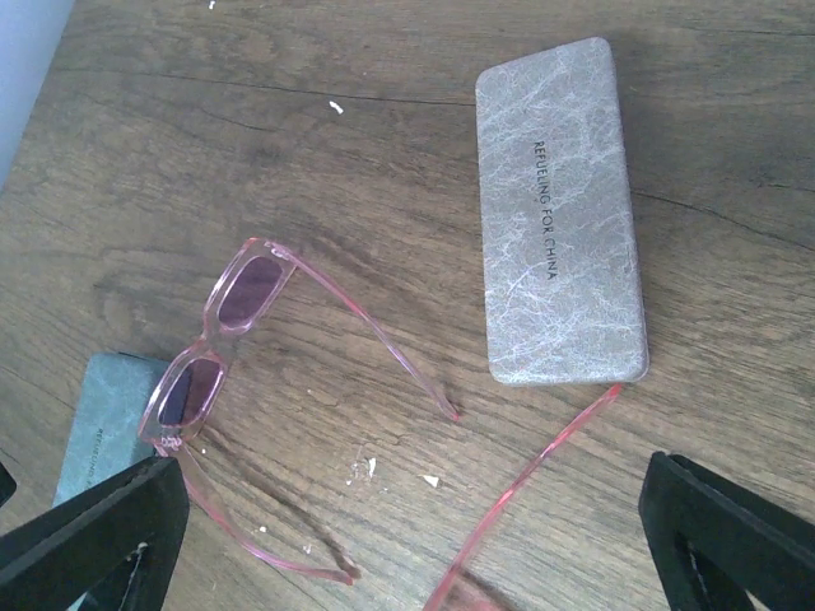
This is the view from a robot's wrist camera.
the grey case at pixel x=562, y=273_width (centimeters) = 6.5
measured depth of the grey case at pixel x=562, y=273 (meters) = 0.217
